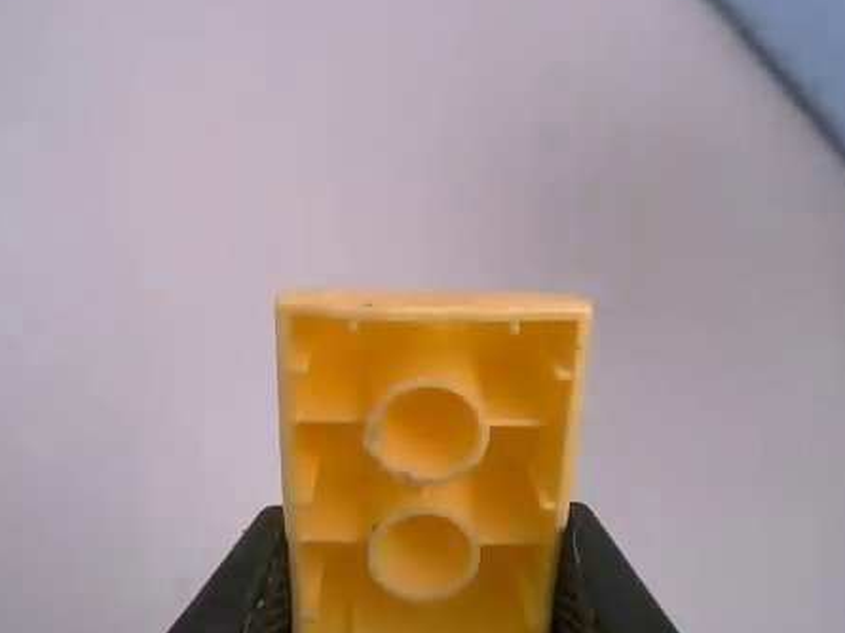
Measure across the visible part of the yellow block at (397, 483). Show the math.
Real size ≈ 3.2 cm
Endpoints: (283, 482), (572, 485)
Size in pixels = √((572 − 283)² + (485 − 482)²) = 289 px
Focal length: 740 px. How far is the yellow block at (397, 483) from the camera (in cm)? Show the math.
Distance = focal length × real size ÷ size in pixels = 740 × 3.2 ÷ 289 = 8.2 cm
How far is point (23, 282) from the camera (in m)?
0.333
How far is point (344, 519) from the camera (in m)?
0.081
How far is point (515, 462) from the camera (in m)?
0.081
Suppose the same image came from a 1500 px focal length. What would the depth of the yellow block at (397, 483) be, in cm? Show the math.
Distance = focal length × real size ÷ size in pixels = 1500 × 3.2 ÷ 289 = 16.6 cm
